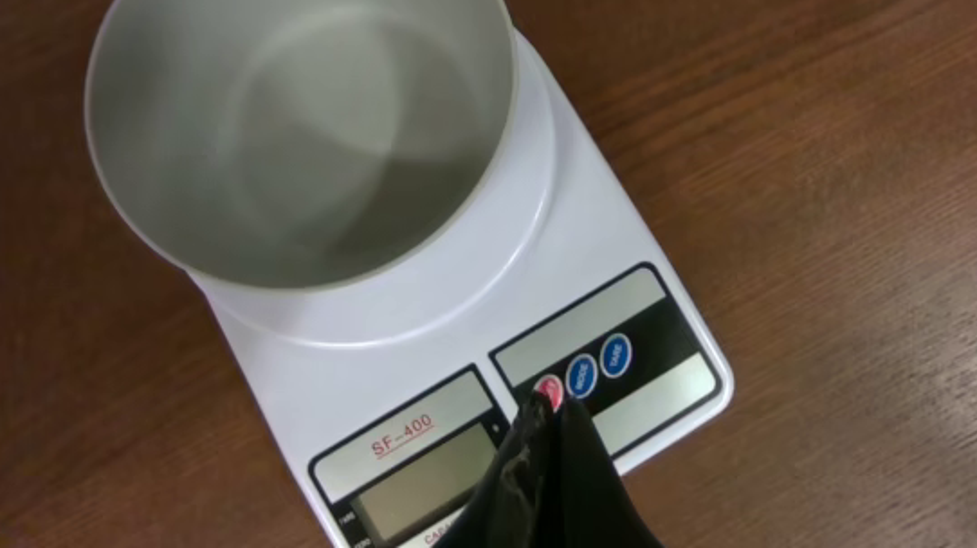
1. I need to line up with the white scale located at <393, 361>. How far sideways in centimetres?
Best guess: 6.0 cm left.
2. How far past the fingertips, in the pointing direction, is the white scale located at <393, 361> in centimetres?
About 9.4 cm.
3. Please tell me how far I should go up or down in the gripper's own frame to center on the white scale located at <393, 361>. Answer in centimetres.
It's 6.3 cm down.
